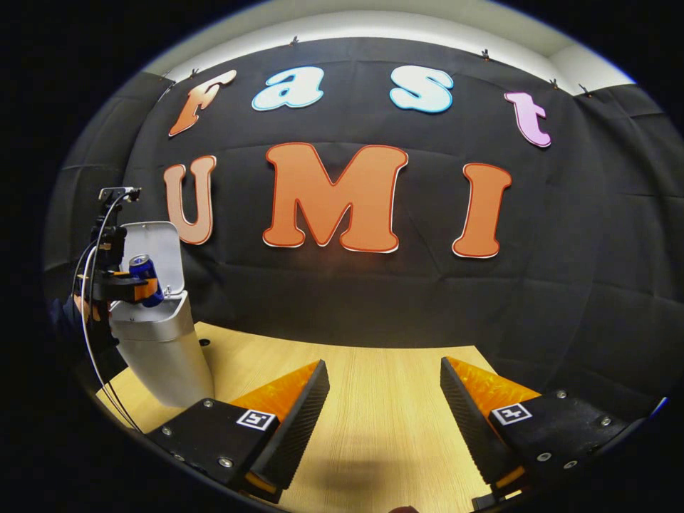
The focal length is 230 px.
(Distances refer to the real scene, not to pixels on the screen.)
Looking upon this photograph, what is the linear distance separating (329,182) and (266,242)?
0.244 meters

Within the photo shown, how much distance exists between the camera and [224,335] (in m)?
0.698

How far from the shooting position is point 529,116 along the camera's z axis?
1.353ft

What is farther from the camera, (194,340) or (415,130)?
(415,130)

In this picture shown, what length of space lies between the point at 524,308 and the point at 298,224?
765 mm

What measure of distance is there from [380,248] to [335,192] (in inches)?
7.63

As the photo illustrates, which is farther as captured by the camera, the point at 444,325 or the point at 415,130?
the point at 444,325

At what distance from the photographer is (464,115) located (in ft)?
1.478

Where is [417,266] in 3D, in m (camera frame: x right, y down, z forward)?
(0.196, 0.028, 0.573)

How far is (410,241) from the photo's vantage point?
555 mm

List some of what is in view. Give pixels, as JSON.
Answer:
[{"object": "open bin", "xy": [161, 349]}]

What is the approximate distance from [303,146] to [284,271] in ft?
1.245

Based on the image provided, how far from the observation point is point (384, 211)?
1.760 feet

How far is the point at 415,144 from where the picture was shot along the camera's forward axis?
490mm

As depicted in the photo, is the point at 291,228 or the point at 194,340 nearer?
the point at 194,340

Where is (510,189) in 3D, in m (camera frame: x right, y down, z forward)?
(0.459, -0.222, 0.482)

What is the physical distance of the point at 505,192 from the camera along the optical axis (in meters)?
0.486

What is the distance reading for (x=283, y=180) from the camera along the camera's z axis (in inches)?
21.14
